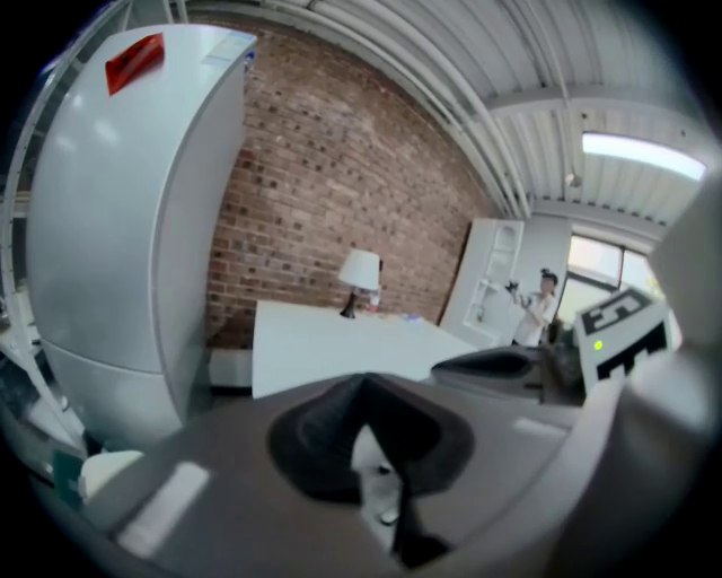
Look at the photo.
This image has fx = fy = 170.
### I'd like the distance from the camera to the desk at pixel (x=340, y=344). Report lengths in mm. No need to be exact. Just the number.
609

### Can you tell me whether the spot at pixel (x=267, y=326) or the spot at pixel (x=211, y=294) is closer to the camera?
spot at pixel (x=267, y=326)

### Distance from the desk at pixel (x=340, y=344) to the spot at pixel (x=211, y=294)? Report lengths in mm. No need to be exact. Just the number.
733

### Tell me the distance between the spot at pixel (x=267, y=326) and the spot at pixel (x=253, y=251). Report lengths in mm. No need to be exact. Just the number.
457

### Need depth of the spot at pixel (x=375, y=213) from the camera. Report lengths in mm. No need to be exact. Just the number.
1073

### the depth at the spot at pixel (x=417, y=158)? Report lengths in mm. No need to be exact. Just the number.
1109

